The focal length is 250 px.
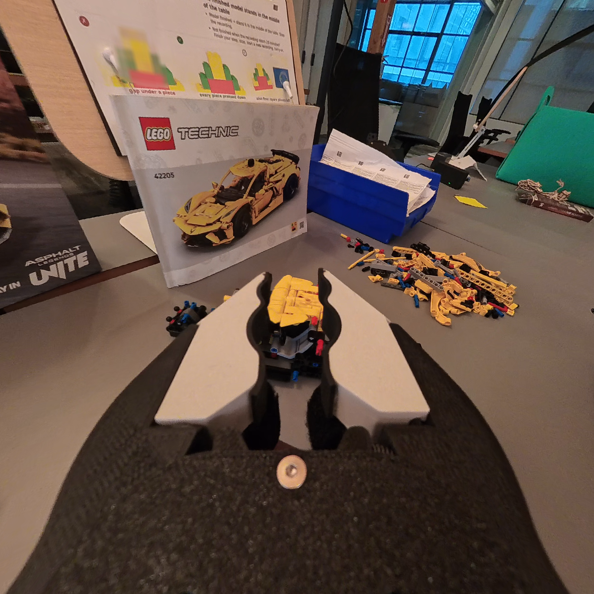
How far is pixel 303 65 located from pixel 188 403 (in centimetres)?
554.4

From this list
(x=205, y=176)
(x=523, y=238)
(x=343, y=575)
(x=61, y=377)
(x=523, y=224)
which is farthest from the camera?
(x=523, y=224)

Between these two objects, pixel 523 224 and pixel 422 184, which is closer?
pixel 422 184

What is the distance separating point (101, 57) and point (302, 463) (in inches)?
13.97

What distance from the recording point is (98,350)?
0.241 m

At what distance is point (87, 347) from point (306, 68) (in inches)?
215.40

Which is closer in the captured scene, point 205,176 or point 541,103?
point 205,176

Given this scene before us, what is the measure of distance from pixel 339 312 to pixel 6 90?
1.046ft

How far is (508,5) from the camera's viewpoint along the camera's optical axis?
16.114 feet

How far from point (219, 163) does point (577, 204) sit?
134.4 cm

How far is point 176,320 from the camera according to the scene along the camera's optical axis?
25.5cm

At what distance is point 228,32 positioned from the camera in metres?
0.303

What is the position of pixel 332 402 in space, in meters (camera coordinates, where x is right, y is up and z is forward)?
(0.010, -0.031, 0.073)

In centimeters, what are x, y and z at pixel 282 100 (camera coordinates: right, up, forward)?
(-2.3, 29.3, 37.5)

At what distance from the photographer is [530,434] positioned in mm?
235

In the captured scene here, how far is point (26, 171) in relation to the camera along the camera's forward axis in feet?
0.748

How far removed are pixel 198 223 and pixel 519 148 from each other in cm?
134.6

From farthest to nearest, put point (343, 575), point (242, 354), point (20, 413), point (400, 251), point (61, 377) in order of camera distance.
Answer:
point (400, 251) → point (61, 377) → point (20, 413) → point (242, 354) → point (343, 575)

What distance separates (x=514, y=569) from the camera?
3.9cm

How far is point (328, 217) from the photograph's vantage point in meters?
0.539

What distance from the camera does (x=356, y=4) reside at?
172.08 inches

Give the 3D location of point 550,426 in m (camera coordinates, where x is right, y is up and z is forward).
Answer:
(0.247, -0.126, 0.244)

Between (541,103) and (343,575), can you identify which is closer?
(343,575)
